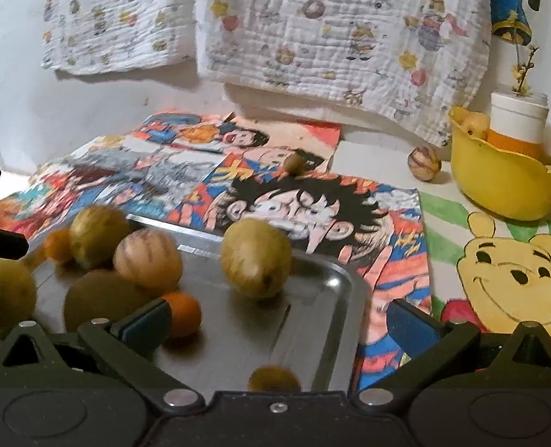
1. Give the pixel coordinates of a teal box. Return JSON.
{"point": null}
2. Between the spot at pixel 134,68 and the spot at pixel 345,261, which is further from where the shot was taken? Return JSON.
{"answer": "spot at pixel 134,68"}
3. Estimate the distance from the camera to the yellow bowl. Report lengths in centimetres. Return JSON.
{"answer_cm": 31.7}
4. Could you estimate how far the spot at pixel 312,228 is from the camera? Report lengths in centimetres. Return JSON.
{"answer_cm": 33.4}
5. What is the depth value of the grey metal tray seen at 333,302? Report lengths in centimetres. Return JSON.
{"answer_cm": 24.8}
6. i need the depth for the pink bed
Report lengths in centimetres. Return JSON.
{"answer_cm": null}
